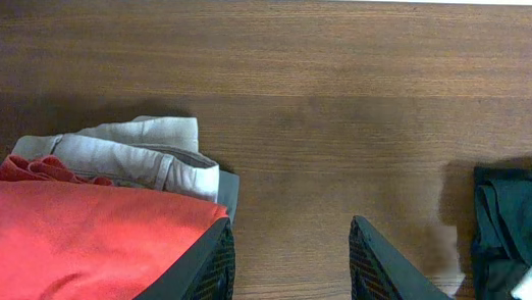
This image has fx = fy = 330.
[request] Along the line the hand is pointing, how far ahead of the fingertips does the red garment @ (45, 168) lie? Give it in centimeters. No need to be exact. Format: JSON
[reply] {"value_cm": 19}
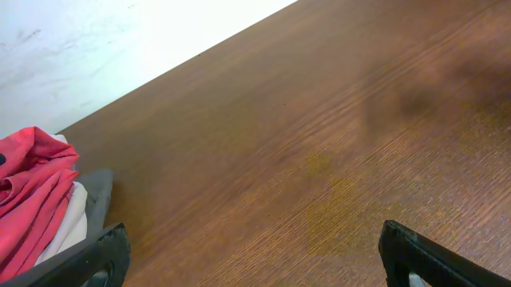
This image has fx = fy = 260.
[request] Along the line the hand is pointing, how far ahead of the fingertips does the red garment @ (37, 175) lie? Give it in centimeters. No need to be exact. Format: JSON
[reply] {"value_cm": 13}
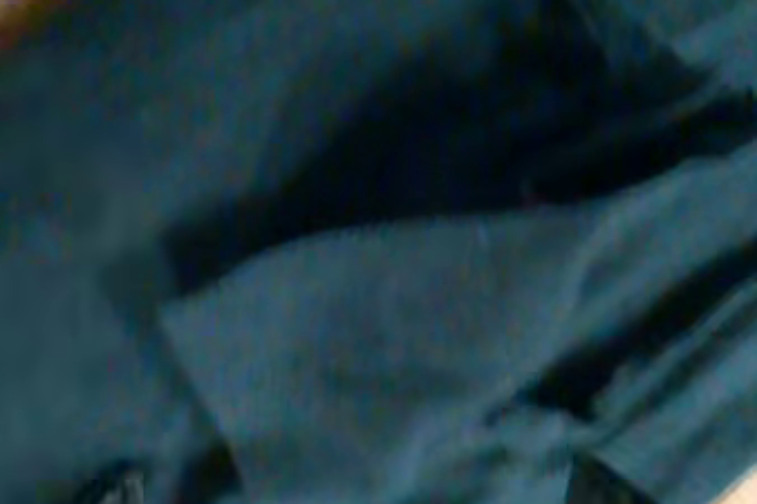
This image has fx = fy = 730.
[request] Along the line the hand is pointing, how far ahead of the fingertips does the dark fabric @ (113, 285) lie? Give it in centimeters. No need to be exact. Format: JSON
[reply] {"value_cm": 4}
